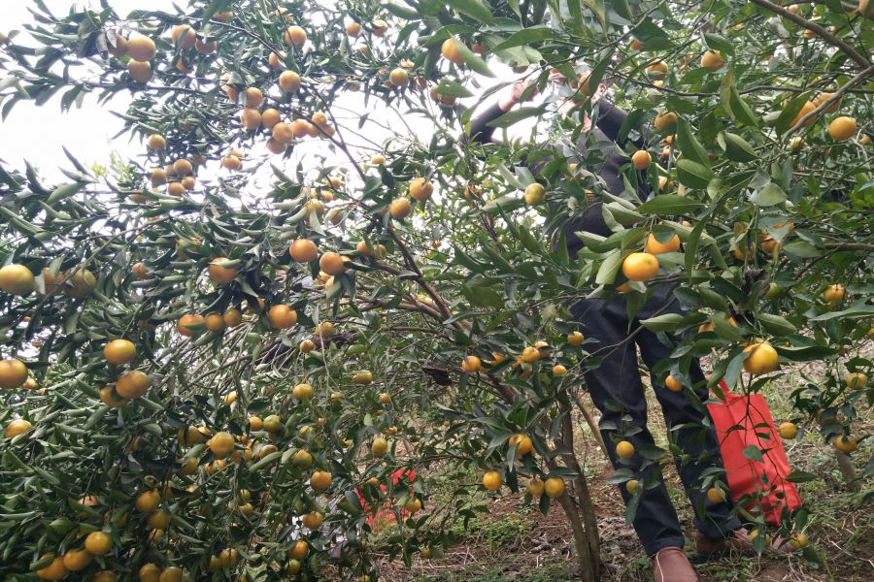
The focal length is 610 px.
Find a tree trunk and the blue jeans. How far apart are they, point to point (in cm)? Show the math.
Tree trunk: pixel (583, 494), depth: about 190.7 cm
Blue jeans: pixel (635, 405), depth: about 186.7 cm
Difference across the image: about 32.3 cm
Depth difference = 190.7 - 186.7 = 4.0 cm
Distance = sqrt(difference across the image^2 + depth difference^2) = sqrt(32.3^2 + 4.0^2) = 32.5 cm
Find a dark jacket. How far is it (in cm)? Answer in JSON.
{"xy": [602, 169], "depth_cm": 203.7}
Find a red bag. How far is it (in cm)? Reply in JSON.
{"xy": [747, 468], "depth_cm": 205.2}
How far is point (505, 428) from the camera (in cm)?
138.0
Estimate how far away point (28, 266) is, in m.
1.20
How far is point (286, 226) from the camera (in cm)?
129.6
